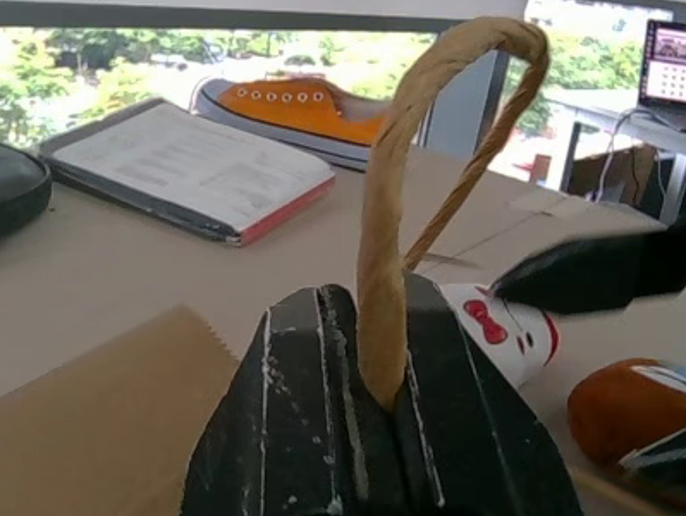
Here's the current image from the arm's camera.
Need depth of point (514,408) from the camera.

7 cm

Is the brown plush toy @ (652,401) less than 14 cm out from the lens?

no

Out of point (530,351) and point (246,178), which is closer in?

point (530,351)

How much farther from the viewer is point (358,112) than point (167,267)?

28 cm

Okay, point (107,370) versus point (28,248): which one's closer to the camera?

point (107,370)

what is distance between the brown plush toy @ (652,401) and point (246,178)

35 cm

